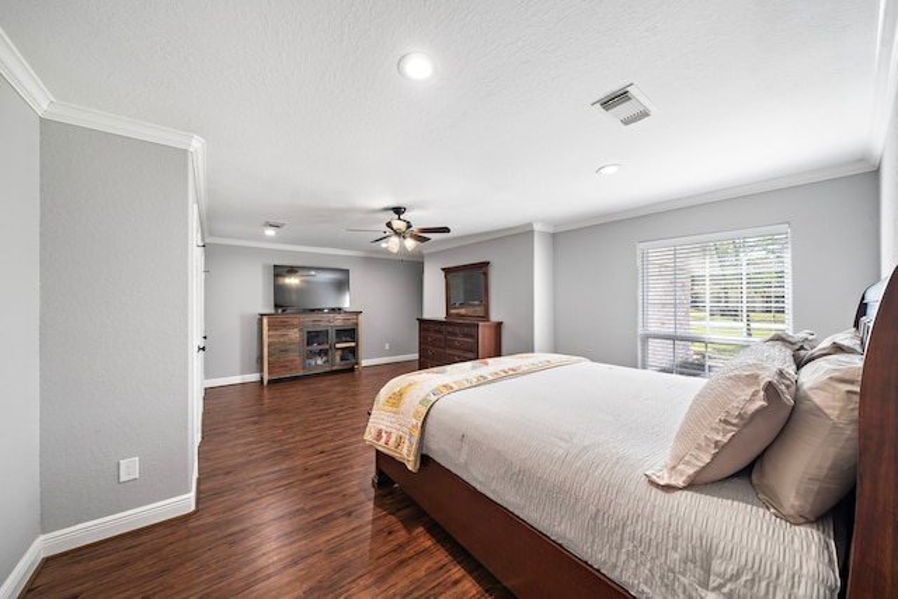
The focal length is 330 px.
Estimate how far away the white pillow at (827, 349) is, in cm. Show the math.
Edges: (801, 356), (863, 344)
Physical size ≈ 25.5 cm
Size in pixels = √((863 - 801)² + (356 - 344)²) = 63 px
Distance from the camera = focal length × physical size / size in pixels = 330 × 25.5 / 63 = 133.6 cm
